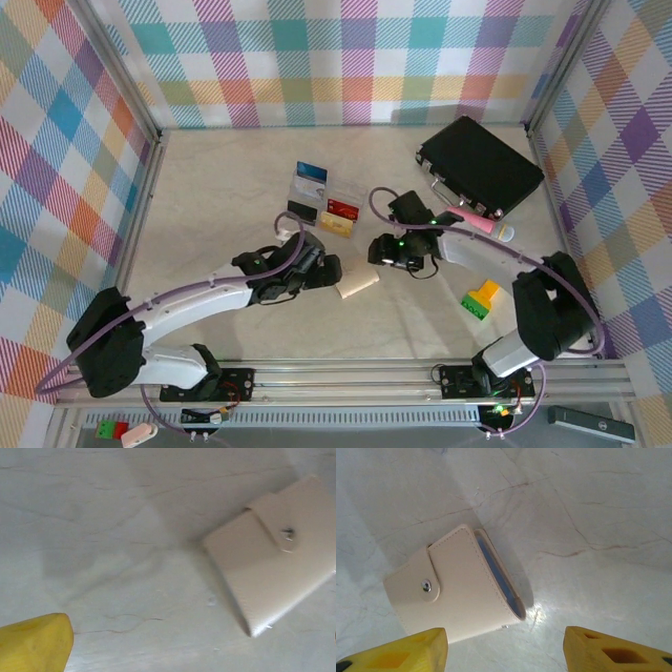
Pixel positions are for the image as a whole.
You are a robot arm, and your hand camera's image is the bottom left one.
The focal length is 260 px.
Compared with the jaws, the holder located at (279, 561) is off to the right.
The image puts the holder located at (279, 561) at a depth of 7.0 inches.
